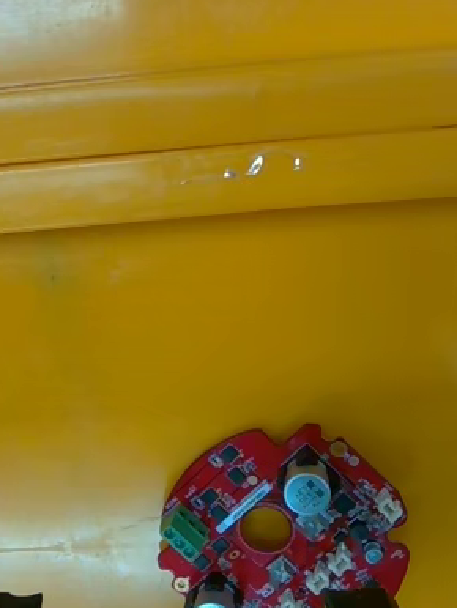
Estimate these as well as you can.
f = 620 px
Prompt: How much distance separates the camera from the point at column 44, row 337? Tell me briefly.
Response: About 0.22 meters.

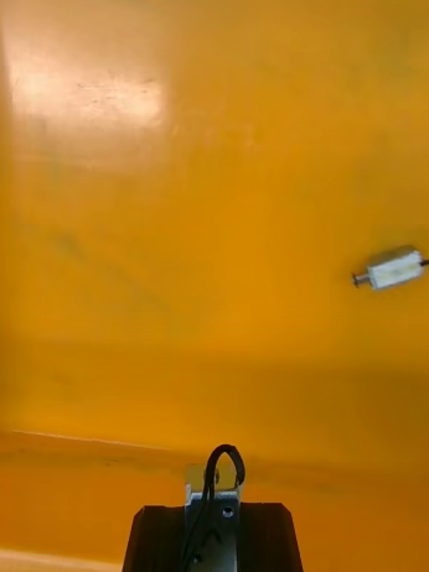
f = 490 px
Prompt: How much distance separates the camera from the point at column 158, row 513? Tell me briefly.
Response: About 0.10 meters.

